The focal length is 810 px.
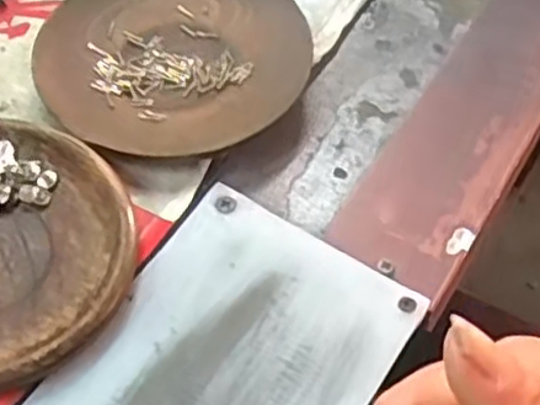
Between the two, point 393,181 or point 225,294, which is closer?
point 225,294

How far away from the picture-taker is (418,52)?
0.38 m

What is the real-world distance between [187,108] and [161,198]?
4.4 cm

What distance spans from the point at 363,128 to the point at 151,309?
0.13 metres

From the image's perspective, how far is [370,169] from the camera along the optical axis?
337mm

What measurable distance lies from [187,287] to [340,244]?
6.3cm

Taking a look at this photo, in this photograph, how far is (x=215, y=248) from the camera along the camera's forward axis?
303 millimetres

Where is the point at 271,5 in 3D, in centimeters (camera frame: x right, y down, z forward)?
(0.0, -8.8, 37.1)

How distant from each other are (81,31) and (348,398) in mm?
204

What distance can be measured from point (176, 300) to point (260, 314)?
31 mm

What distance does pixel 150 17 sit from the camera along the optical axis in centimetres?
37.5

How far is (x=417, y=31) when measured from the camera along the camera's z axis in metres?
0.39

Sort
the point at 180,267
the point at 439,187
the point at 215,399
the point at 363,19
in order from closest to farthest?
the point at 215,399 < the point at 180,267 < the point at 439,187 < the point at 363,19

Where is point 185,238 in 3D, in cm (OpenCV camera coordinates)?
(-3.2, 1.4, 30.6)

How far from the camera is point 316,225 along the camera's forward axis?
1.051 ft

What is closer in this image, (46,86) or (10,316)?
(10,316)

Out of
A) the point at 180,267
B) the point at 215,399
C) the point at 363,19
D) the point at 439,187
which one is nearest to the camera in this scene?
the point at 215,399

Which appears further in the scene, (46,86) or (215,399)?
(46,86)

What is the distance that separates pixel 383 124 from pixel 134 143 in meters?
0.11

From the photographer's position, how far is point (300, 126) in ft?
1.16

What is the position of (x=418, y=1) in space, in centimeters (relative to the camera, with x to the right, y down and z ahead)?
(7.0, -9.5, 39.8)

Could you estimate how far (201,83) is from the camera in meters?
0.35

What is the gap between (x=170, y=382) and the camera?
0.887 ft
